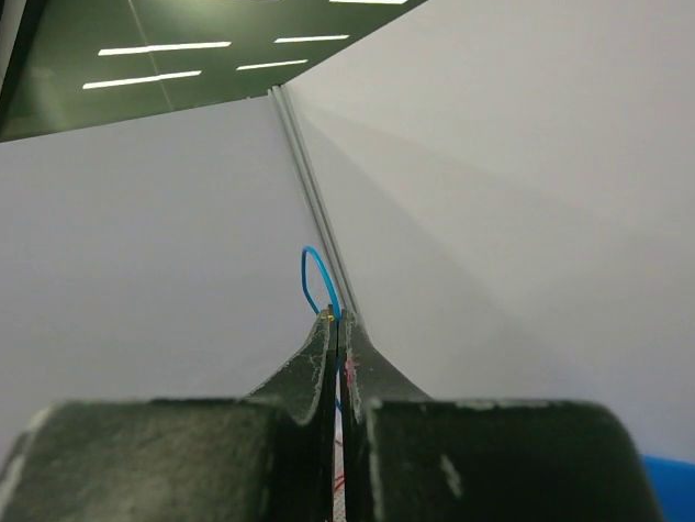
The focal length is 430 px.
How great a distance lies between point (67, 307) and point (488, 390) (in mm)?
825

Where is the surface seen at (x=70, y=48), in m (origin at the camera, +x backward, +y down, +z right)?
(-1.736, -0.870, -1.136)

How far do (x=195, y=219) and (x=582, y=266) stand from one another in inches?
28.20

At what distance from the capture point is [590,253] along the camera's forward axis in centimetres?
67.4

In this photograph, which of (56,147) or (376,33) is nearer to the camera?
(56,147)

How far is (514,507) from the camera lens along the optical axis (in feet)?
0.097

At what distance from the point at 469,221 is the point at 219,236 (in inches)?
19.98

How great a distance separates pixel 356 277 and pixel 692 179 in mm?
687

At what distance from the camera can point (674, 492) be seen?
70.0 centimetres

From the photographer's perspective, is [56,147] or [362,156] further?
[362,156]

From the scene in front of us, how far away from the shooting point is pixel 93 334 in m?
0.736

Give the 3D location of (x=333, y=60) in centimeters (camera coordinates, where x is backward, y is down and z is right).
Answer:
(-87.6, -41.0, -2.9)

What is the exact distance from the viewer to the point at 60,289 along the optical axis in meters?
0.708

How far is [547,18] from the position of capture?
0.599 m

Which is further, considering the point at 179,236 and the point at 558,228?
the point at 179,236

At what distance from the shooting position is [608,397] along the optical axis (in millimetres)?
741

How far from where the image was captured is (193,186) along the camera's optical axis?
87.1 cm

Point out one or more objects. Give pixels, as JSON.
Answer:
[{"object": "blue cable", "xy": [311, 271]}]
